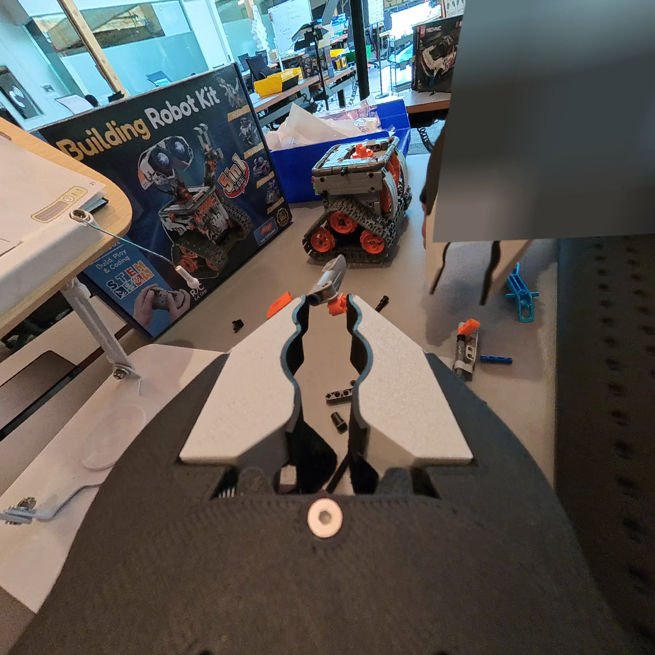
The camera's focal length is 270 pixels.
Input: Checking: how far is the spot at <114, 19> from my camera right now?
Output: 454.3 cm
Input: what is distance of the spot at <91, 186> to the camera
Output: 22.1 cm
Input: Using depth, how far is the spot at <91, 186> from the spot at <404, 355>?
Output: 28.0 cm
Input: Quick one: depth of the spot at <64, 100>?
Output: 325.1 cm
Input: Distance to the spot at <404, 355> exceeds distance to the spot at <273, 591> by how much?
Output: 5.2 cm
